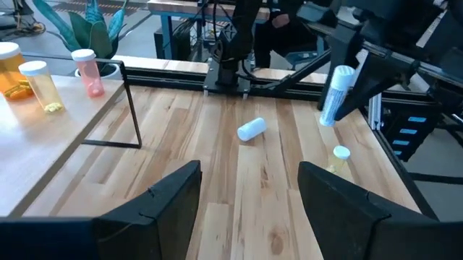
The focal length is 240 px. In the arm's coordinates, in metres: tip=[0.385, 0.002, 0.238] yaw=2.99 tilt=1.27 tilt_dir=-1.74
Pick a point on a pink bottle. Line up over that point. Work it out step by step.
Pink bottle: pixel (82, 55)
Spot straight below the gripper: below the picture
Error right in the picture: about -0.207 m
Error up in the picture: about 0.230 m
Picture right, in the arm's axes = (cos(yaw), sin(yaw)) = (cos(2.99), sin(2.99)) = (-0.989, 0.151)
Picture up, in the arm's axes = (-sin(yaw), cos(yaw)) = (-0.151, -0.989)
Move = error right * picture right + error up * picture up = -0.207 * (-0.989, 0.151) + 0.230 * (-0.151, -0.989) = (0.170, -0.259) m
New position = tip + move = (0.385, 0.002) + (0.170, -0.259) = (0.555, -0.257) m
Length of the move = sqrt(0.170^2 + (-0.259)^2) = 0.310 m
Already lined up (within 0.02 m)? 0.310 >= 0.02, so no
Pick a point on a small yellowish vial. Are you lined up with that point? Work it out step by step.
Small yellowish vial: pixel (341, 152)
Spot straight below the gripper: below the picture
Error right in the picture: about 0.190 m
Error up in the picture: about 0.227 m
Picture right, in the arm's axes = (cos(yaw), sin(yaw)) = (cos(2.99), sin(2.99)) = (-0.989, 0.151)
Picture up, in the arm's axes = (-sin(yaw), cos(yaw)) = (-0.151, -0.989)
Move = error right * picture right + error up * picture up = 0.190 * (-0.989, 0.151) + 0.227 * (-0.151, -0.989) = (-0.222, -0.196) m
New position = tip + move = (0.385, 0.002) + (-0.222, -0.196) = (0.163, -0.194) m
Length of the move = sqrt((-0.222)^2 + (-0.196)^2) = 0.296 m
Lined up (within 0.02 m)? 0.296 >= 0.02, so no
